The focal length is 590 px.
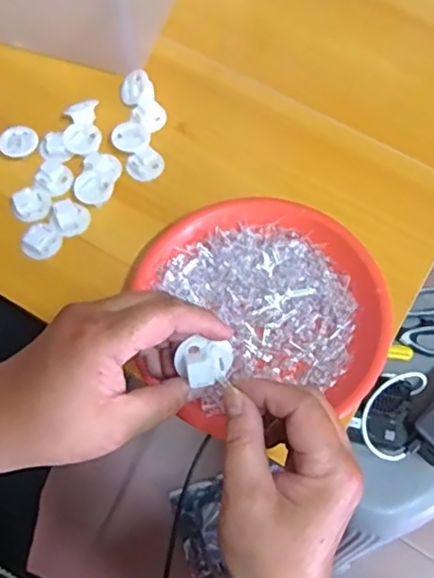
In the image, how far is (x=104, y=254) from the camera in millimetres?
517

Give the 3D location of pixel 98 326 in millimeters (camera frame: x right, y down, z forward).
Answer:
(-57, 19, 293)

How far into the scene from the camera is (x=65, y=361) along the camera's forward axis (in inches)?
11.41

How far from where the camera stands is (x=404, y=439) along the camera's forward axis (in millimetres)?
592

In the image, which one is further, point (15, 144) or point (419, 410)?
point (419, 410)

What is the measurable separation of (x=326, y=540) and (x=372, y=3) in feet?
1.747

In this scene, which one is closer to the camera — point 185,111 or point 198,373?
point 198,373

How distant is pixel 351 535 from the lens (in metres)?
0.609

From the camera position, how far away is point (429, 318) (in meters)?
0.664

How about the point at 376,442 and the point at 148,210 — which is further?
the point at 376,442

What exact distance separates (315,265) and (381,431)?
228 millimetres

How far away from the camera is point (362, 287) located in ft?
1.495

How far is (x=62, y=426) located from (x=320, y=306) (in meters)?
0.233

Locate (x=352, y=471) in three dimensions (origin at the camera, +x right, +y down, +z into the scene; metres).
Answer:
(0.067, 0.090, 0.281)

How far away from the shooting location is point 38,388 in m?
0.289

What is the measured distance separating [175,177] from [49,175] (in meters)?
0.108

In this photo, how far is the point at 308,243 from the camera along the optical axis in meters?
0.476

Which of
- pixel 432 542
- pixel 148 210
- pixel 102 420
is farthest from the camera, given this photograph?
pixel 432 542

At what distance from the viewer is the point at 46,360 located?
293mm

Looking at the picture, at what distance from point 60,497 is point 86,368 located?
696mm

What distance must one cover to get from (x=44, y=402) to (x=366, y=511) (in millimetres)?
444

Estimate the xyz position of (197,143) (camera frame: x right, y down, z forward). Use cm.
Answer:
(-1.7, -13.4, 54.8)

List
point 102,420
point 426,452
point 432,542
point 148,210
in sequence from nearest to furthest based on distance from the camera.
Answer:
1. point 102,420
2. point 148,210
3. point 426,452
4. point 432,542
